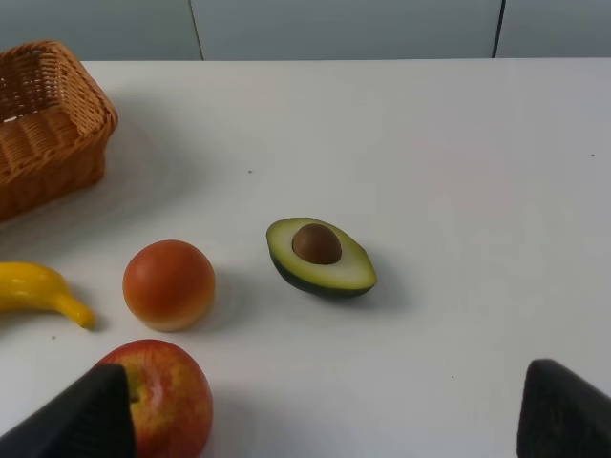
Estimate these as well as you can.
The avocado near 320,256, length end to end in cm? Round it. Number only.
8
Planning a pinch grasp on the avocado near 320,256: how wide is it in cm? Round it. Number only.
5
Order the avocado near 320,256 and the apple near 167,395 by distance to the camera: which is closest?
apple
